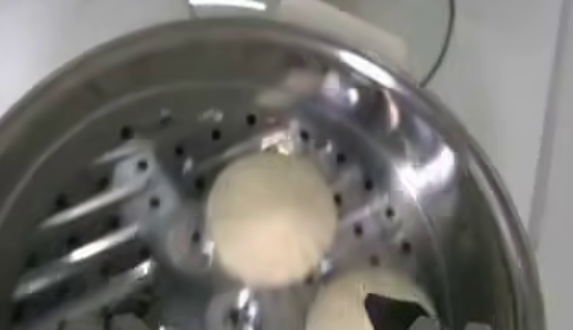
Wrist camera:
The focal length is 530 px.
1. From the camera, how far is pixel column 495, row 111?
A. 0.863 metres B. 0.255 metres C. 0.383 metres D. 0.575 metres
D.
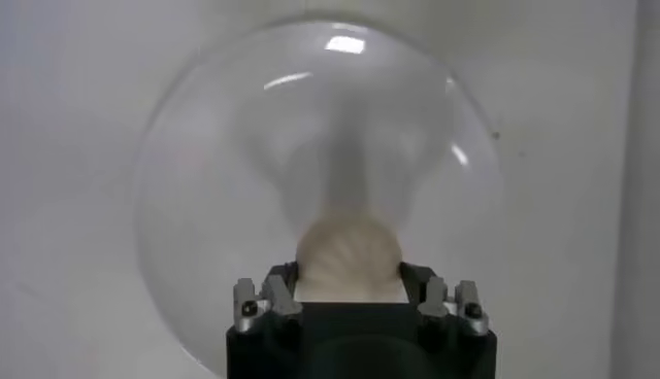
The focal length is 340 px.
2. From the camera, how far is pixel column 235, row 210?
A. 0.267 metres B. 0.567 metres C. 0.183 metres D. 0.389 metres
A.
